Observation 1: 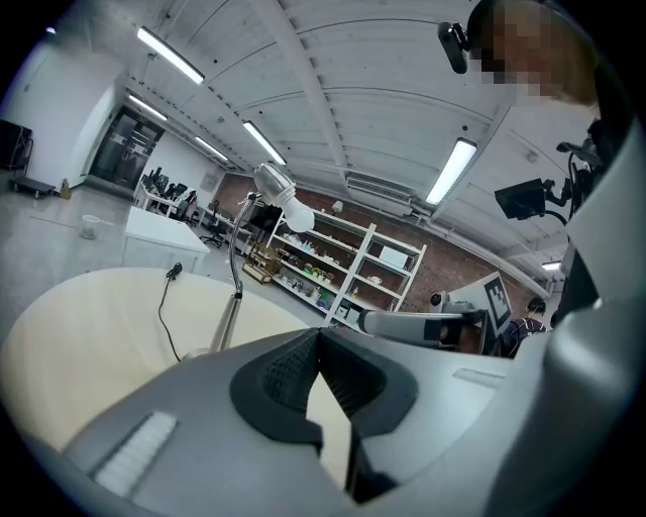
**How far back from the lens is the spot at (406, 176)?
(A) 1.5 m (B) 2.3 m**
(B) 2.3 m

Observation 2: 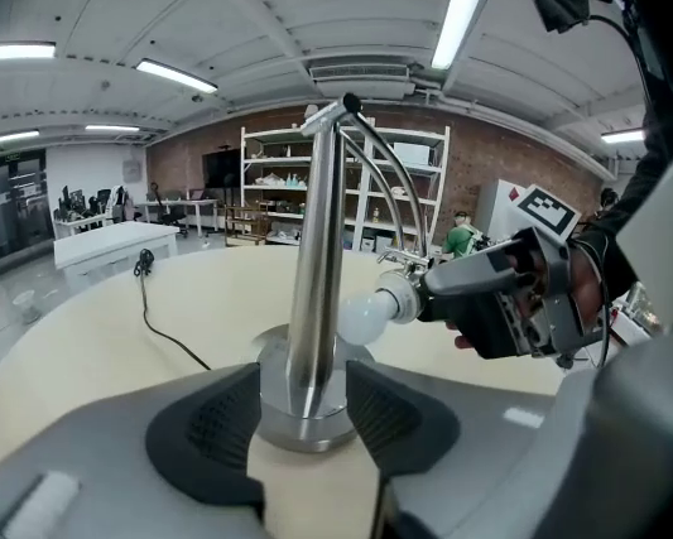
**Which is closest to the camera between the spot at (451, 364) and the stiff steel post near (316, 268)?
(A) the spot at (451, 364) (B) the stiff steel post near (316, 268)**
(B) the stiff steel post near (316, 268)

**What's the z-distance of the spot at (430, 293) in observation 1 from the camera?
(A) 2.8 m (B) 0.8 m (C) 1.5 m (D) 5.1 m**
(A) 2.8 m

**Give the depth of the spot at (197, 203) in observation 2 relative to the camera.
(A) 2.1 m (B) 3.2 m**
(B) 3.2 m

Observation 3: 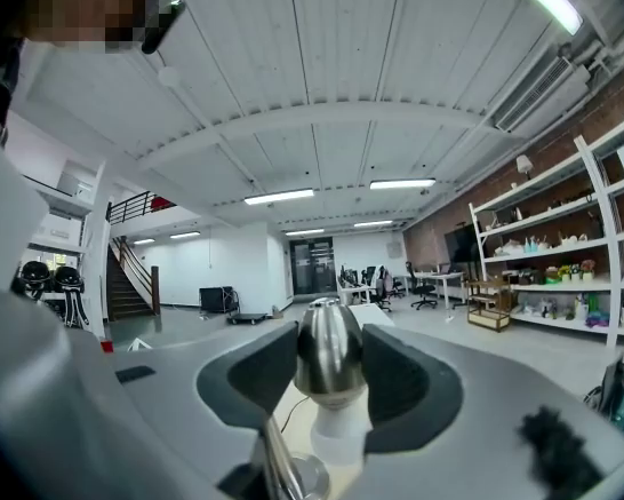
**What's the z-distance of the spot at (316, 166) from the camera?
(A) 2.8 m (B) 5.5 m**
(A) 2.8 m

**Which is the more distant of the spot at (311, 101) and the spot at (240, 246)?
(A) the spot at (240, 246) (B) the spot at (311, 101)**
(A) the spot at (240, 246)

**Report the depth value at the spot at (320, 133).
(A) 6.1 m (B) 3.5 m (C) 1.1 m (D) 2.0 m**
(D) 2.0 m

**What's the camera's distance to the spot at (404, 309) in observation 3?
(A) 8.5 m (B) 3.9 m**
(B) 3.9 m

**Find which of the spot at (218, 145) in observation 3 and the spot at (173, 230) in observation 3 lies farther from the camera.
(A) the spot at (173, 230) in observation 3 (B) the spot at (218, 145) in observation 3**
(A) the spot at (173, 230) in observation 3

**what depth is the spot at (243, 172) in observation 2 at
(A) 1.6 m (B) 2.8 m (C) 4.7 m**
(B) 2.8 m

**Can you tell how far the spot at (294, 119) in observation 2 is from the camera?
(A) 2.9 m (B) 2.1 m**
(A) 2.9 m

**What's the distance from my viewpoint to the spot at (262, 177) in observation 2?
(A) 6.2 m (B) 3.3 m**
(B) 3.3 m

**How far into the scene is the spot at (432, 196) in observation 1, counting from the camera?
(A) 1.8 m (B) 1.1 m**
(A) 1.8 m

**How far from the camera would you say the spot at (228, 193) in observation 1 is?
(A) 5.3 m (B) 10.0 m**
(A) 5.3 m

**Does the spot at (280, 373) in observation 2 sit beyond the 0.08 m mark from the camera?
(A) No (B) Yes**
(B) Yes

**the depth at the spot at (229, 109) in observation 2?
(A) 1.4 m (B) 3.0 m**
(B) 3.0 m

